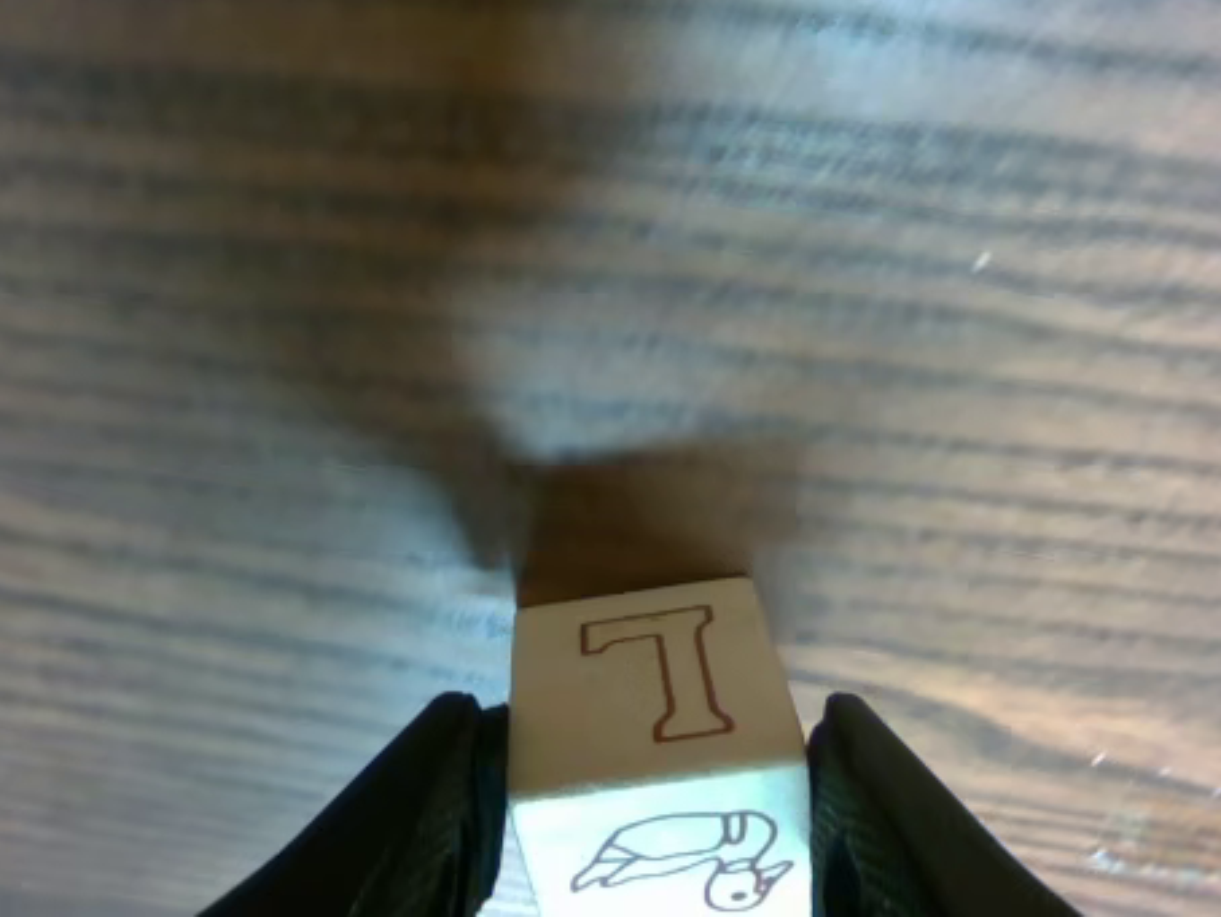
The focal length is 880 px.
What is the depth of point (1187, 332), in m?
0.102
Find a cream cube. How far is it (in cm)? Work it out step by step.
Position in the image: (657, 732)
Opposite edges: (508, 754), (801, 746)
Size in the image = sqrt((801 - 508)**2 + (754 - 746)**2) = 293 px
Actual size ~ 3.0 cm
Distance from the camera = focal length * actual size / size in the image = 880 * 3.0 / 293 = 9.0 cm
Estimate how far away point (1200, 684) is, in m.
0.129
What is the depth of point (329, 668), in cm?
11.6
